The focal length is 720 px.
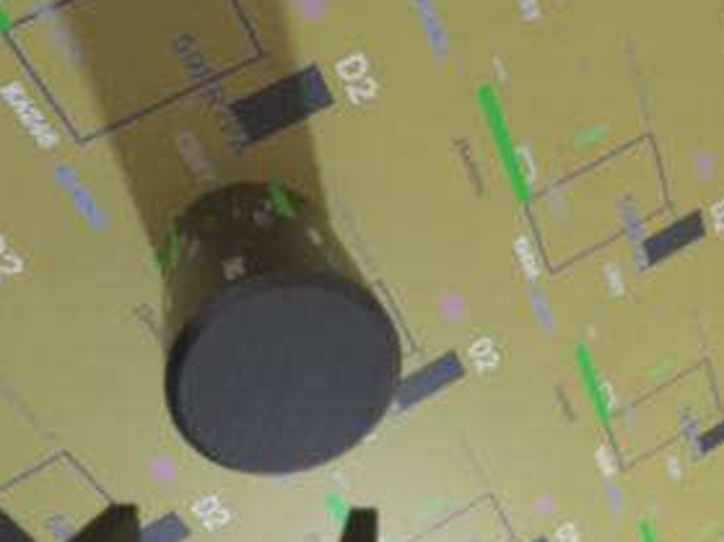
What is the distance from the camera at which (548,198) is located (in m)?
0.35

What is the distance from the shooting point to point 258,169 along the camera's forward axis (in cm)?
31.5

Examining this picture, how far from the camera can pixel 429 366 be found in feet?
1.22

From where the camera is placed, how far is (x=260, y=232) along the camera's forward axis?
0.25 metres

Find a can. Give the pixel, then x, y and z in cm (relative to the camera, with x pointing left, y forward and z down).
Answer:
[271,333], at (2.5, 22.2, 1.9)

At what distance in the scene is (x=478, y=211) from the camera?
0.35 meters

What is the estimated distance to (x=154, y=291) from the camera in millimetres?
324

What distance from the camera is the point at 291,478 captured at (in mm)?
377
